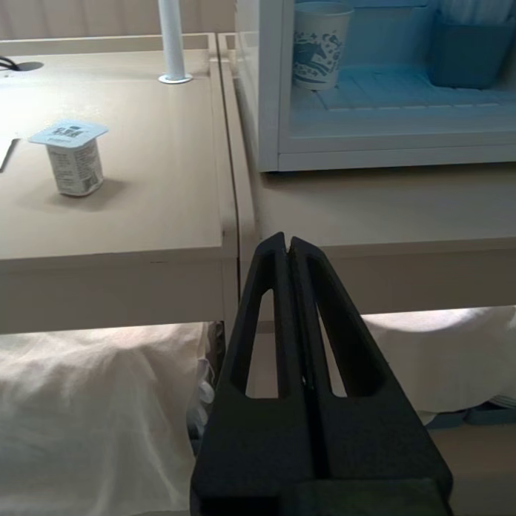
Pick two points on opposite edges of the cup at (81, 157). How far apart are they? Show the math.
Actual size ≈ 7.9 cm
Edges: (60, 120), (98, 187)
Size in pixels = sqrt((98 - 60)^2 + (187 - 120)^2) = 77 px
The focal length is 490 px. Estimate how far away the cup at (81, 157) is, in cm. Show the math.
Depth = focal length * actual size / size in pixels = 490 * 7.9 / 77 = 50.3 cm
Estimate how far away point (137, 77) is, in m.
0.83
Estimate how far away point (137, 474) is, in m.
0.76
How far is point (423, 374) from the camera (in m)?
0.76
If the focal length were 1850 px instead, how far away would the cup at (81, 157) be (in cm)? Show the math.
Depth = focal length * actual size / size in pixels = 1850 * 7.9 / 77 = 189.8 cm
